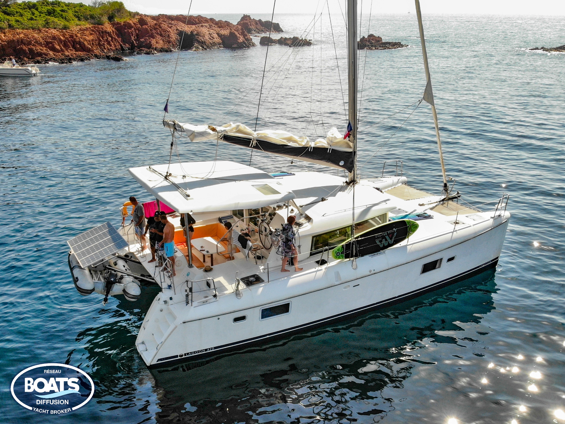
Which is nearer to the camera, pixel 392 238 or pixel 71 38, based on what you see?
pixel 392 238

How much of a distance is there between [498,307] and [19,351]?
12795 millimetres

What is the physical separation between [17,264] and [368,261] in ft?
37.3

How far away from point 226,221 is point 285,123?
64.5 feet

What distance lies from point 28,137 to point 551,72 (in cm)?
5070

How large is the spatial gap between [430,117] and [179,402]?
28.1 m

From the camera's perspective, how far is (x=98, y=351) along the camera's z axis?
11217 millimetres

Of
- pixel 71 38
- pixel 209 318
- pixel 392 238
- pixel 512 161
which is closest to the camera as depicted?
pixel 209 318

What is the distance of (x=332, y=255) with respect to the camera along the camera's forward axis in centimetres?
1154

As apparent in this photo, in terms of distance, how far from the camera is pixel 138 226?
12.6 metres

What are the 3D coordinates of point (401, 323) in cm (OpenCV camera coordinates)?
(324, 305, 1238)

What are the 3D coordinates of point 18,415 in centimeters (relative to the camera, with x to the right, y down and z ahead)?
(-546, 419, 937)

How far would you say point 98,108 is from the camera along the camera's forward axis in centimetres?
3724

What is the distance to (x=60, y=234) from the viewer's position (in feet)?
55.9

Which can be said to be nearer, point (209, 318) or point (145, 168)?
point (209, 318)

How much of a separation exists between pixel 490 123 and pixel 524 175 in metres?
9.55

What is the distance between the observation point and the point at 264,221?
12.3 meters

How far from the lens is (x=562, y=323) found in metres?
12.1

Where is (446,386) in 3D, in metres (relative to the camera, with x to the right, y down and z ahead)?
(3.70, 3.95, 10.27)

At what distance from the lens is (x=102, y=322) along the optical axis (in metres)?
12.3

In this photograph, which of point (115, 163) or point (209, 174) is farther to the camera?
point (115, 163)

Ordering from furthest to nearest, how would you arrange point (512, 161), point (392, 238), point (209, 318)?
point (512, 161) > point (392, 238) > point (209, 318)

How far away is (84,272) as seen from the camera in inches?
438
